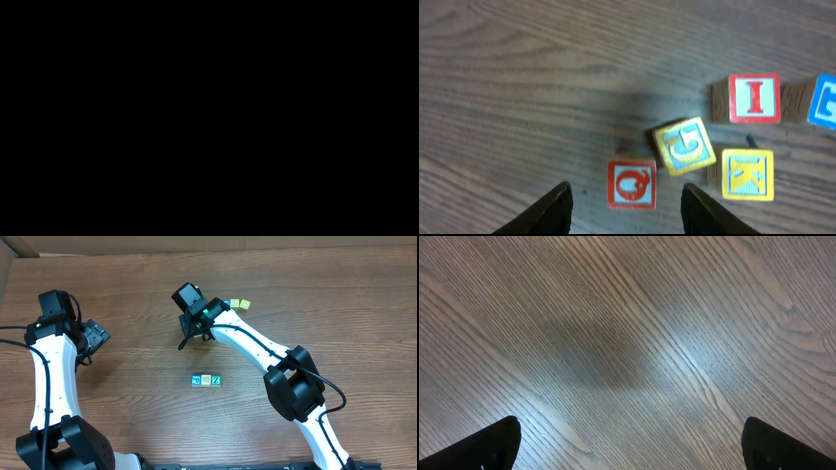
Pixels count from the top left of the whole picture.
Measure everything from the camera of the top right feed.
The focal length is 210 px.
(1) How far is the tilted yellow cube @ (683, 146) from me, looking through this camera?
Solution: 127 millimeters
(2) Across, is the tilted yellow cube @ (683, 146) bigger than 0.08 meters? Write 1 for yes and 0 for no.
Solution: 0
